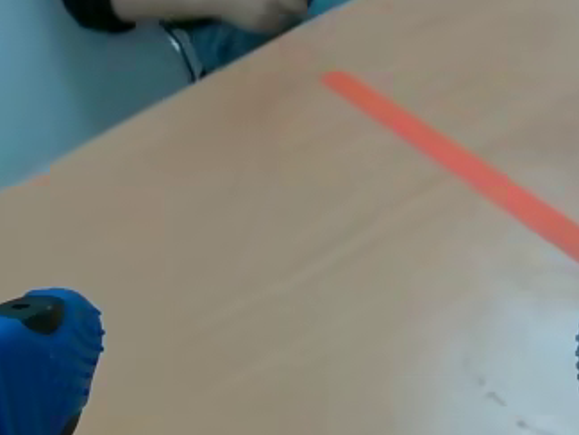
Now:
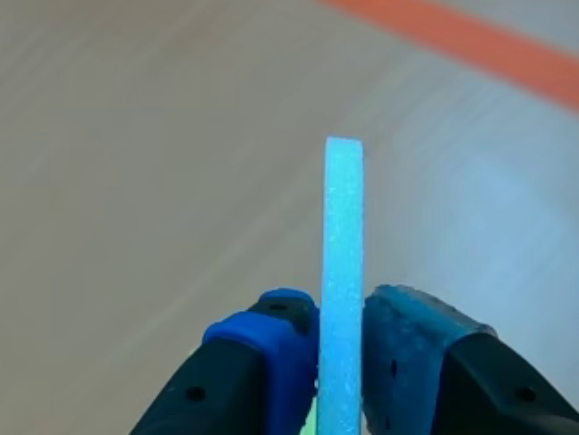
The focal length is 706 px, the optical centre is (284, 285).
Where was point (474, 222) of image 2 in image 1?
[444, 267]
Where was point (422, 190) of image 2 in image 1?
[420, 245]
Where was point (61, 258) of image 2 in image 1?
[193, 244]
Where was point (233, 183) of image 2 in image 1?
[311, 222]
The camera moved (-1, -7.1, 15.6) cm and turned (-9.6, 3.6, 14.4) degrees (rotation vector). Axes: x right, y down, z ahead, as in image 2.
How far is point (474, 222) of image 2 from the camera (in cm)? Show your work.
Same point in image 1: (444, 267)
Lens distortion: small
With the camera's turn undone = (444, 267) rotated by (9.6, -3.6, -14.4) degrees = (377, 115)
Shift in y = 115 - 222 = -107 px
Pixels from centre = 115 - 285 = -170 px
Depth = (focal length * move down - pixels from centre * move ahead) / shift = (706 * (-7.1) - (-170) * 15.6) / (-107) = (-5012.6 - (-2652)) / (-107) = -2360.6 / (-107) = 22.1 cm
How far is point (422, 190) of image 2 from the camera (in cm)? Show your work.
Same point in image 1: (420, 245)
Lens distortion: small
With the camera's turn undone = (420, 245) rotated by (9.6, -3.6, -14.4) degrees = (349, 98)
Shift in y = 98 - 190 = -92 px
Pixels from centre = 98 - 285 = -187 px
Depth = (focal length * move down - pixels from centre * move ahead) / shift = (706 * (-7.1) - (-187) * 15.6) / (-92) = (-5012.6 - (-2917.2)) / (-92) = -2095.4 / (-92) = 22.8 cm
